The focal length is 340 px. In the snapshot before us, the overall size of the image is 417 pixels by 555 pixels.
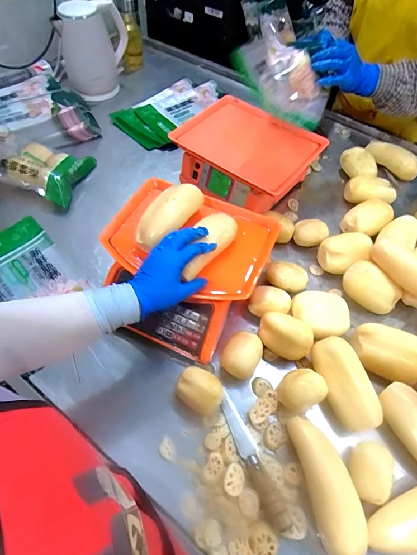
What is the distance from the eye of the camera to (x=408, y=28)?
79.0 centimetres

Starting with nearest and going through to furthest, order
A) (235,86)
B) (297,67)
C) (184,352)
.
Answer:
(184,352), (297,67), (235,86)

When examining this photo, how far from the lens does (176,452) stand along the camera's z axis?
52.4 centimetres

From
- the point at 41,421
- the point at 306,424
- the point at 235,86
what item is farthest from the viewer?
the point at 235,86

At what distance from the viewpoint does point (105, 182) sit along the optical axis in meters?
0.891

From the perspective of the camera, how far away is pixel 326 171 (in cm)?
92.0

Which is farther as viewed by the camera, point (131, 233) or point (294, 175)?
point (294, 175)

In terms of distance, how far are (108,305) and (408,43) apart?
3.048ft

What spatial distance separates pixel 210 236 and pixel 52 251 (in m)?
0.381

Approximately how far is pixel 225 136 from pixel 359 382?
0.610 metres

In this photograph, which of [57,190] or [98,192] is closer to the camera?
[57,190]

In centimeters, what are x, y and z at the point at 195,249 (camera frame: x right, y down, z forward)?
(-2.0, -4.3, 51.2)

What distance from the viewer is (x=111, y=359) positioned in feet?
1.993

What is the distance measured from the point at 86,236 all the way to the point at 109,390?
429 millimetres

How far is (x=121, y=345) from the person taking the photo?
625 millimetres

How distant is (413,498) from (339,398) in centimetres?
15.3

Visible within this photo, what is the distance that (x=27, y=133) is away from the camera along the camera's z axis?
2.897ft

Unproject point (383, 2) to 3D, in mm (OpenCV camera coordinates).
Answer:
(419, -658, 803)

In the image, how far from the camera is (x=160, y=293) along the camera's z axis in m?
0.507

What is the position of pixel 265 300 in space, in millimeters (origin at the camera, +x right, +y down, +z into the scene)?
(106, 43, 623)

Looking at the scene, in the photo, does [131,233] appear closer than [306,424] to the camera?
No

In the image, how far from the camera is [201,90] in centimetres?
109.9

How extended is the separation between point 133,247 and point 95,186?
14.01 inches
